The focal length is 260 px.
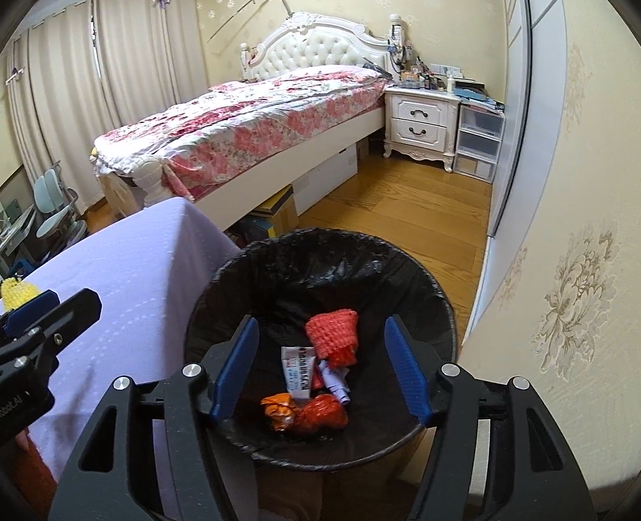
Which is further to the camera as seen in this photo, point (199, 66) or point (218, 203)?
point (199, 66)

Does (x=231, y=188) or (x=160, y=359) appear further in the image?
(x=231, y=188)

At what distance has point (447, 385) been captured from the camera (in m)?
0.07

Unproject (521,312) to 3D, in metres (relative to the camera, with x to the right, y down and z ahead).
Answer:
(0.287, 0.076, 0.276)

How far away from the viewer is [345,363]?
0.924ft

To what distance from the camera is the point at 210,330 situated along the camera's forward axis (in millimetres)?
260

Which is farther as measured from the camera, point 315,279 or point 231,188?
point 231,188

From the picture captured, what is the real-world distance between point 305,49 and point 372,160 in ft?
4.44

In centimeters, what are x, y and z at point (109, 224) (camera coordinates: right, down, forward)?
(-190.2, -31.6, 169.3)

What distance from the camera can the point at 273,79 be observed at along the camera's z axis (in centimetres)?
186.4

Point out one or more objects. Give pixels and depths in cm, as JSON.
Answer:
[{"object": "floor", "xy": [404, 213], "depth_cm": 129.7}]

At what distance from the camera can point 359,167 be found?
5.608 feet

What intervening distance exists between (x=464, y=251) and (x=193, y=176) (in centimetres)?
114.5

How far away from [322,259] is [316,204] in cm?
113.3

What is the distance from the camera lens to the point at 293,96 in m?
1.00

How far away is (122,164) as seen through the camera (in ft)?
1.96

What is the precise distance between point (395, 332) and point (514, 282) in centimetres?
41.7

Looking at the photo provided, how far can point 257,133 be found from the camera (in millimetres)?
852
